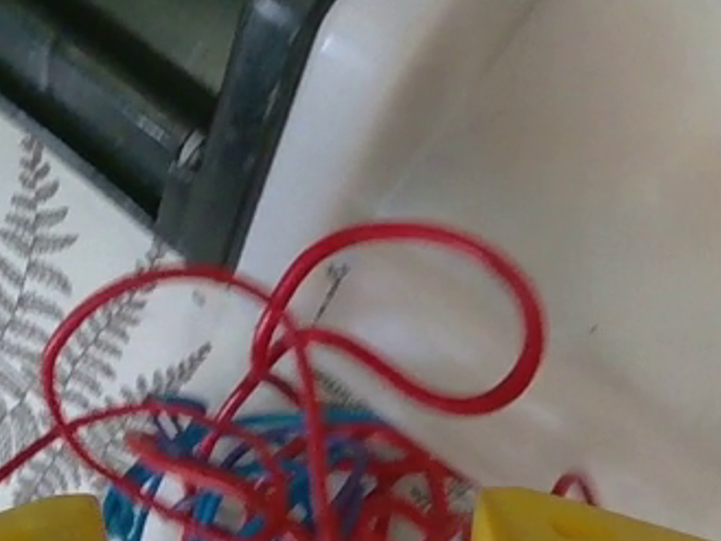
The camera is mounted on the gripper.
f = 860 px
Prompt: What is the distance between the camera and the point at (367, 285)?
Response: 17.1 centimeters

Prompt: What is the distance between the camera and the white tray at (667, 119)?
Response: 16.3 centimeters

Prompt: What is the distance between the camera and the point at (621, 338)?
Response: 16.6 centimeters

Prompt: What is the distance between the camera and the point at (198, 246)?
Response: 13.8 centimeters

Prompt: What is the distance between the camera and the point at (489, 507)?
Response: 8.9 centimeters

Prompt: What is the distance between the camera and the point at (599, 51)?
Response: 16.4 centimeters

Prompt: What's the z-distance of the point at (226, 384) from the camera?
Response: 17.5 centimeters

